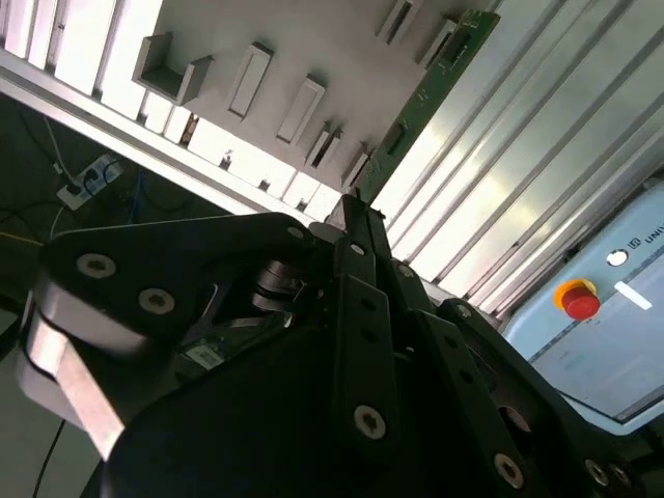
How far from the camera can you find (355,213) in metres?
0.16

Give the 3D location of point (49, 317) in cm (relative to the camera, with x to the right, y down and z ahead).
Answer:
(-4.9, 1.2, 7.0)

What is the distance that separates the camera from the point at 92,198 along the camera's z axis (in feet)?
4.30

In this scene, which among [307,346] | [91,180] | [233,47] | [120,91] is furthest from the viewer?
[91,180]

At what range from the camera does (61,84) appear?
0.34 meters

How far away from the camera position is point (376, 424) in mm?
66

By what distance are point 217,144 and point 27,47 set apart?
0.17 metres

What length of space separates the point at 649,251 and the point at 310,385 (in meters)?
0.40

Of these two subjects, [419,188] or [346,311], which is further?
[419,188]

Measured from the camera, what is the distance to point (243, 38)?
311 millimetres

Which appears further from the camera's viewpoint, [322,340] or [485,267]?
[485,267]

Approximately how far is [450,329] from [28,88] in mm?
409

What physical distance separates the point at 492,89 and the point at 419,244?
15.2 cm

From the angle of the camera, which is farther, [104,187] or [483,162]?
[104,187]

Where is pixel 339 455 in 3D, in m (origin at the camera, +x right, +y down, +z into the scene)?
(0.001, 0.032, 0.062)

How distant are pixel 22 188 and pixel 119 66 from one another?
1.29 meters

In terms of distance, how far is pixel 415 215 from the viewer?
1.277 feet

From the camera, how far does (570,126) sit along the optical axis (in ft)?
1.11

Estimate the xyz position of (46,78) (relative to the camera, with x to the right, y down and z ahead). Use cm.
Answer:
(-23.8, -14.0, 34.0)

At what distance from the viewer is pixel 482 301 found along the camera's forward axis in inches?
17.20

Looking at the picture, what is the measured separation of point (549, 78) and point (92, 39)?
36.3 cm

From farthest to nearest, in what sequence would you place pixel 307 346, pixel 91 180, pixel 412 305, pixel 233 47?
pixel 91 180 → pixel 233 47 → pixel 412 305 → pixel 307 346

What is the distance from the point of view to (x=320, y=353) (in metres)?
0.08
